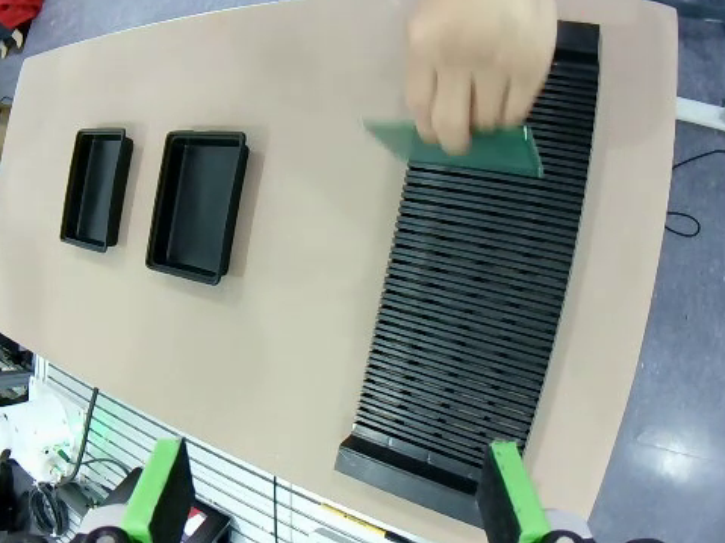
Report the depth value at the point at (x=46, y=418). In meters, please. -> About 0.990 meters.
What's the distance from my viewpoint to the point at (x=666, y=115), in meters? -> About 0.449 meters.
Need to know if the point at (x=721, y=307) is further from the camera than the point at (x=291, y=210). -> Yep.
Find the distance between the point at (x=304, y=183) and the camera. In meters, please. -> About 0.626 meters.
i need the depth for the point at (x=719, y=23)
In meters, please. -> About 1.109 meters.
